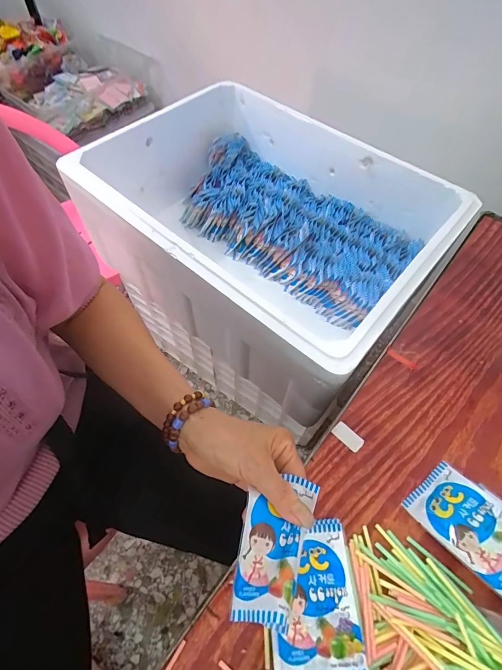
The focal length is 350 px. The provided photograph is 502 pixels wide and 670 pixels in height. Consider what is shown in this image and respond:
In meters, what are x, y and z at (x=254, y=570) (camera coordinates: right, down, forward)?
(0.003, 0.170, 0.251)

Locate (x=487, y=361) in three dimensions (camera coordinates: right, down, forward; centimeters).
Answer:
(28.2, 3.2, 41.5)

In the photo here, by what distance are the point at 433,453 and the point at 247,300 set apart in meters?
0.27

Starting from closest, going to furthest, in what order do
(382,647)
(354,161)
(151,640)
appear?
(382,647), (354,161), (151,640)

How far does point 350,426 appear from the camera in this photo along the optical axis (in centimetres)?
37.7

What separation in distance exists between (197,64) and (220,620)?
1.28 meters

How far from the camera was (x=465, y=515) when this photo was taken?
1.035 feet

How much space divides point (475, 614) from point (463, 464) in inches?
4.90

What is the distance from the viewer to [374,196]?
2.178 feet

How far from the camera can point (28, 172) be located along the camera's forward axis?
23.7 centimetres

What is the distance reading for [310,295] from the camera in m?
0.68

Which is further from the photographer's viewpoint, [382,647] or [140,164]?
[140,164]

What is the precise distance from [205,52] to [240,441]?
3.639 ft

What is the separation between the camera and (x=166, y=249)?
18.97 inches

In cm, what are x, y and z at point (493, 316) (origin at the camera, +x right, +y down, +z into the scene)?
(31.5, -2.4, 45.1)

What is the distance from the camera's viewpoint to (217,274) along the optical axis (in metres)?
0.45

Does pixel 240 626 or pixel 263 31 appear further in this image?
pixel 263 31

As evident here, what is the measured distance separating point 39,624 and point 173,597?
0.51 m

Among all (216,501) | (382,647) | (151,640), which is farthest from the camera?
(151,640)

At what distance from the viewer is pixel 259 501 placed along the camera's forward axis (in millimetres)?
276

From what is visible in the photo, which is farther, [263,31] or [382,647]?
[263,31]

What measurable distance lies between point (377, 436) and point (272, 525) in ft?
0.53

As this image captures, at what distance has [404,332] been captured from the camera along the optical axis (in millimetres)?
441
